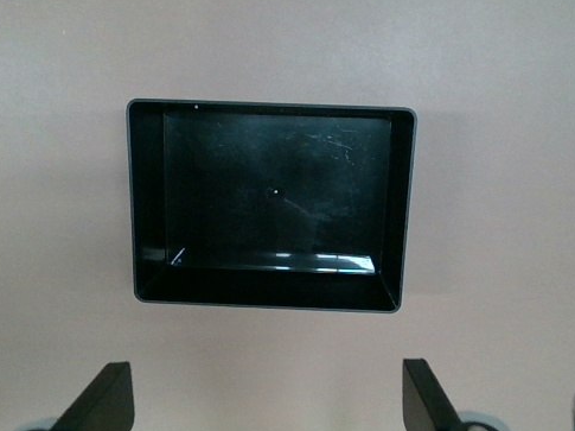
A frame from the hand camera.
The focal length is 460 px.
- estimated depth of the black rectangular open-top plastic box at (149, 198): 56.4 centimetres
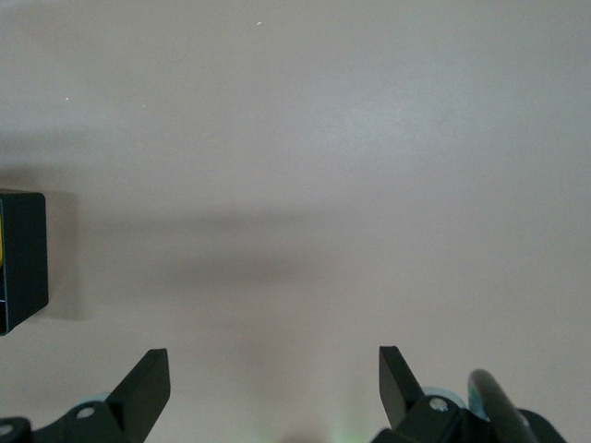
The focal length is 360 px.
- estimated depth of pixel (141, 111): 61.5 centimetres
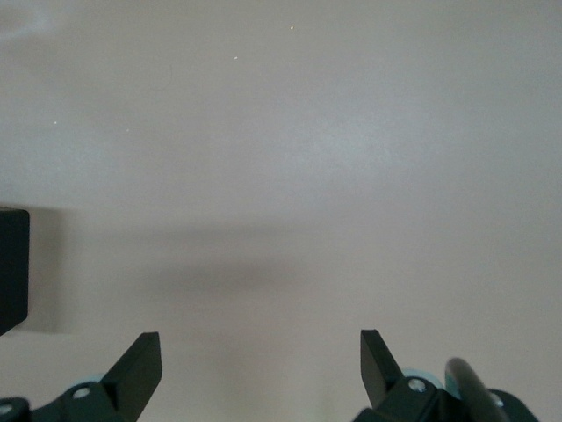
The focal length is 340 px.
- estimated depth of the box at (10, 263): 60.2 centimetres
